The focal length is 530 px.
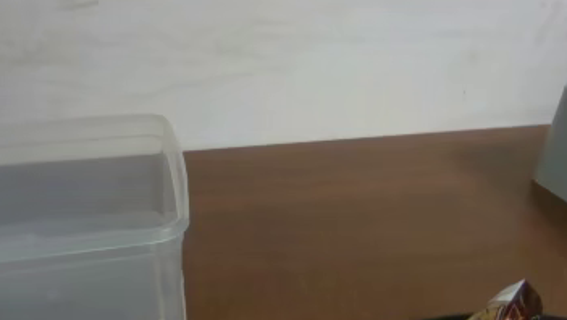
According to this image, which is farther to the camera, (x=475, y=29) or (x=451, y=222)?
(x=475, y=29)

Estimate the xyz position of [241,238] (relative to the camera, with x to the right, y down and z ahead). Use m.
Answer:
(-0.037, 0.069, 0.459)

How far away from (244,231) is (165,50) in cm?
23.4

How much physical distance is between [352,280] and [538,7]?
457 millimetres

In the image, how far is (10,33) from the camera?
535mm

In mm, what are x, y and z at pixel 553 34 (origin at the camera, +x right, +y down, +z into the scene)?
(336, -154, 689)

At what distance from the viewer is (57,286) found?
0.882 feet

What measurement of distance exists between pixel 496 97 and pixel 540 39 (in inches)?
3.32

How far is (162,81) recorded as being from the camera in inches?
23.30

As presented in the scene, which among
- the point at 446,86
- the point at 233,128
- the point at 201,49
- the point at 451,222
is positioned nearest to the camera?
the point at 451,222

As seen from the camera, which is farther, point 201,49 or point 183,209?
point 201,49

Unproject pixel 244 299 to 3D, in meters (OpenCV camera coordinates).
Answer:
(-0.029, 0.104, 0.383)

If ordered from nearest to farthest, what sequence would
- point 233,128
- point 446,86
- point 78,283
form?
1. point 78,283
2. point 233,128
3. point 446,86

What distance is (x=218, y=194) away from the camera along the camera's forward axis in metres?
0.531

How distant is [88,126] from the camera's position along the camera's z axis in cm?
43.0

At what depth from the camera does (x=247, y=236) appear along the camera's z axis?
1.516 ft

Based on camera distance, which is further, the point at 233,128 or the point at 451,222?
the point at 233,128

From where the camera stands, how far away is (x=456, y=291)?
0.401m

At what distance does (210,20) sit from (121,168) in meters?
0.217

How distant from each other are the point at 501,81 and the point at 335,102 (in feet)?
0.730

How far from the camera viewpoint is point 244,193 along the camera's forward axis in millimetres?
536

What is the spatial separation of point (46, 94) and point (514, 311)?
0.500 metres

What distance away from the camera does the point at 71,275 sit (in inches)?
10.51
